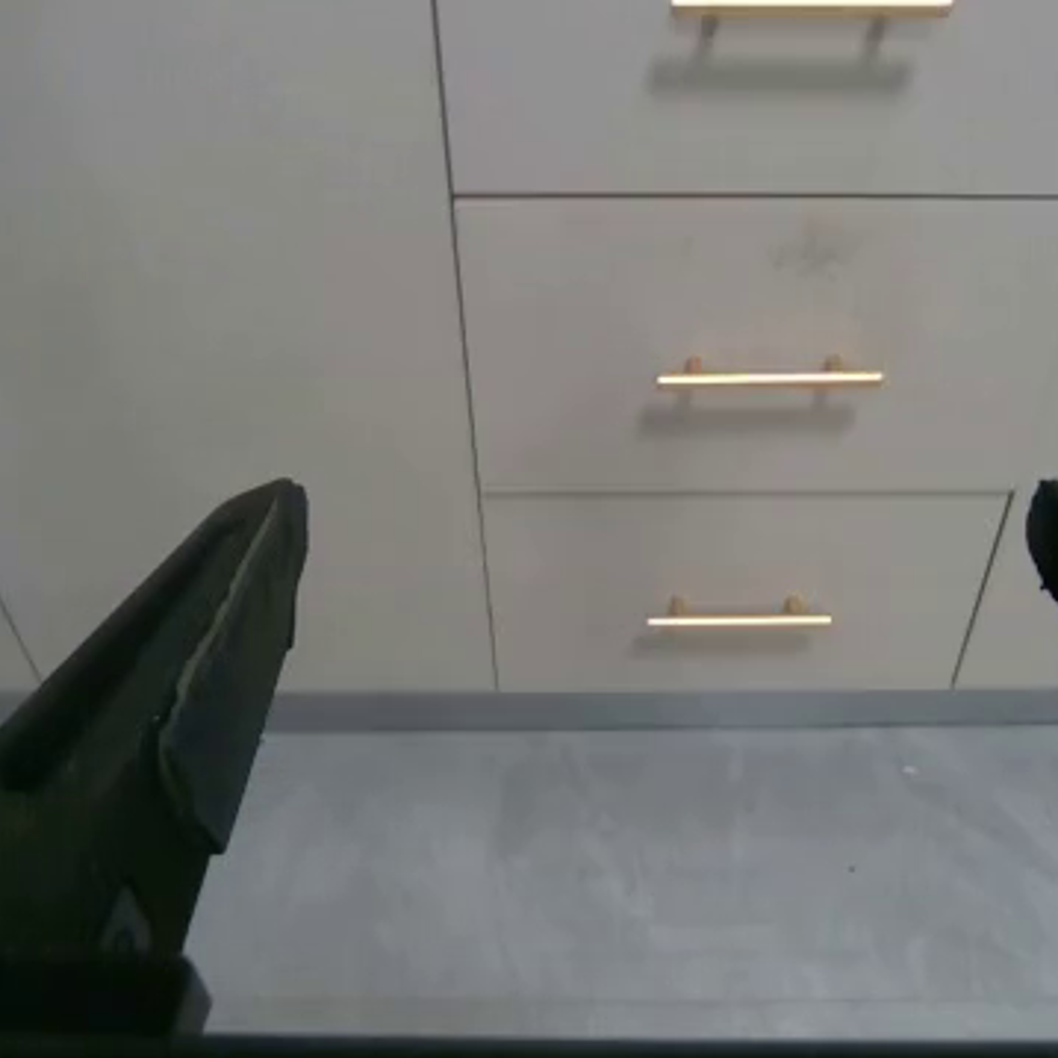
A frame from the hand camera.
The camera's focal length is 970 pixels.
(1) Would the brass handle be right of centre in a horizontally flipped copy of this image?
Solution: No.
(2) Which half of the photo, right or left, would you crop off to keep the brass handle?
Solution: Left.
